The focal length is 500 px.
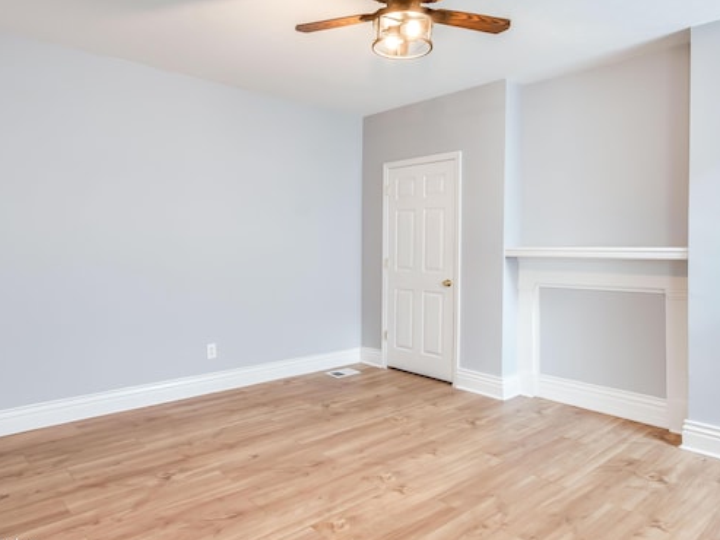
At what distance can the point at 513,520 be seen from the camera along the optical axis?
2282mm

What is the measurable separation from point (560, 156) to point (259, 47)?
7.87 feet

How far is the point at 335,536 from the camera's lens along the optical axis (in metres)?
2.13

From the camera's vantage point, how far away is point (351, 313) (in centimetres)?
514

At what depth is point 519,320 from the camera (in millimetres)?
4160

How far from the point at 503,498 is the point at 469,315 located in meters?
1.95

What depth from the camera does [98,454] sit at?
2.88 meters

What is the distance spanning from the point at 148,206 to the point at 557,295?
323cm

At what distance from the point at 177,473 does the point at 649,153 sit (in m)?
3.61

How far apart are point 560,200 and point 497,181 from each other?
0.50 m

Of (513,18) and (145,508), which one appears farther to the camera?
(513,18)

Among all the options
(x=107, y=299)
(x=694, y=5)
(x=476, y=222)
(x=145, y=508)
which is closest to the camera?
(x=145, y=508)

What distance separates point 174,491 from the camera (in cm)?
248

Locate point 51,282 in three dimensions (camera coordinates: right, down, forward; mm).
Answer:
(-2056, 82, 3256)

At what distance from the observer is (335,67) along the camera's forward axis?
3.68 m

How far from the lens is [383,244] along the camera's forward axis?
498cm

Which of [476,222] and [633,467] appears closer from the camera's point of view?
[633,467]

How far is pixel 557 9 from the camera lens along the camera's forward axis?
2793 mm

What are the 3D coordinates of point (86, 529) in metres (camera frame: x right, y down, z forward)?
(-1.18, 1.12, 2.13)

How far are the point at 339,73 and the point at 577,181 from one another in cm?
199

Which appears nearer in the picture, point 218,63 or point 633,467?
point 633,467

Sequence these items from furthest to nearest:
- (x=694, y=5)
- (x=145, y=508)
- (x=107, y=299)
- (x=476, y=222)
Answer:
1. (x=476, y=222)
2. (x=107, y=299)
3. (x=694, y=5)
4. (x=145, y=508)

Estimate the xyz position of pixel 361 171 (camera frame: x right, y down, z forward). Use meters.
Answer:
(0.01, -1.02, 5.17)
